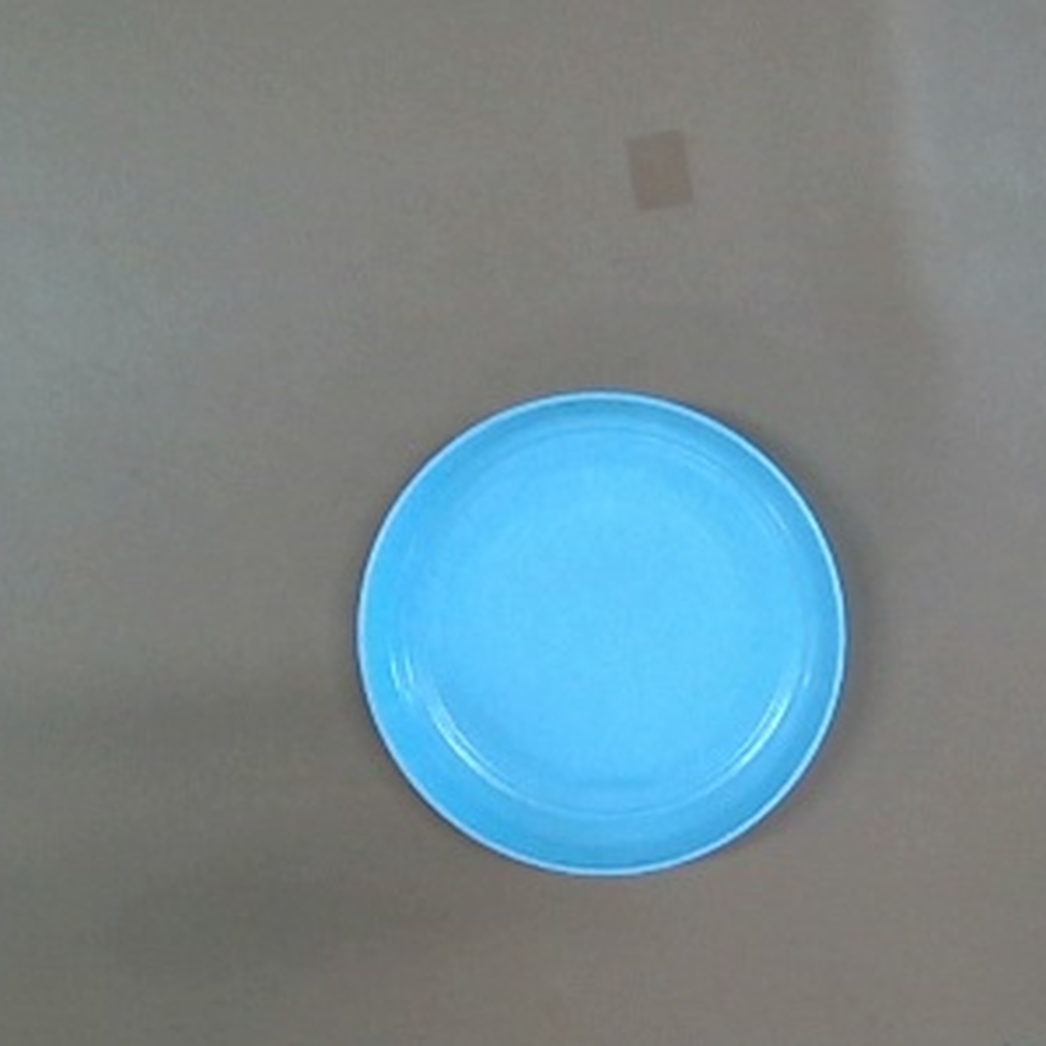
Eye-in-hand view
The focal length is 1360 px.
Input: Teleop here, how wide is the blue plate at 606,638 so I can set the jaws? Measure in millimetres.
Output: Somewhere near 199 mm.
